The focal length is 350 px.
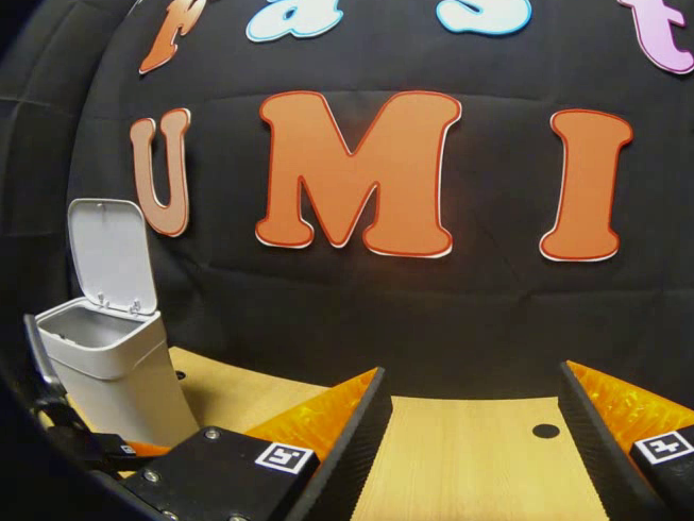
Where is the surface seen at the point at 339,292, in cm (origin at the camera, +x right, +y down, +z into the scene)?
(-1.5, 6.7, 62.0)

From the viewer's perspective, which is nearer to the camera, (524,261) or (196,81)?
(524,261)

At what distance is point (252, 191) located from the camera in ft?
2.028

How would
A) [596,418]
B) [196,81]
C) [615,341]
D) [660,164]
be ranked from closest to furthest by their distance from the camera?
[596,418] → [660,164] → [615,341] → [196,81]

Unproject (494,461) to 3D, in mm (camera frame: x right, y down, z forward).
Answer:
(208, 404, 449)

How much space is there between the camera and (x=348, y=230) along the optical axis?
56.6cm

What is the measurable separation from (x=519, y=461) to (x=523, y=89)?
726 millimetres

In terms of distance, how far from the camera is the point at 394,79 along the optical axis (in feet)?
1.613

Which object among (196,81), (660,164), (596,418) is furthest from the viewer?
(196,81)

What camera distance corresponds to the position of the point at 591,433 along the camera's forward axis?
7.8 cm

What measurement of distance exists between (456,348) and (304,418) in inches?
21.39

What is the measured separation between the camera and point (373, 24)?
0.490 m

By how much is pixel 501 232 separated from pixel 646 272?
12.05 inches

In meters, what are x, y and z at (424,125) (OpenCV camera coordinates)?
(0.113, -0.240, 0.487)

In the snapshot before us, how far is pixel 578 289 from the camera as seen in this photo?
1.606 feet

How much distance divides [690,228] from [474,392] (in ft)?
1.920

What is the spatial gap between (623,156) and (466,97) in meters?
0.301

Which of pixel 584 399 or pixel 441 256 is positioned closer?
pixel 584 399

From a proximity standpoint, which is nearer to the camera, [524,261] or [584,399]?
[584,399]

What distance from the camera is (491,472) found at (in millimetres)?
424

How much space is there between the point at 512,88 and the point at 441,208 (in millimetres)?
262

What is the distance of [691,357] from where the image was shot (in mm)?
426

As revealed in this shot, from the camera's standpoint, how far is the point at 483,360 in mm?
592
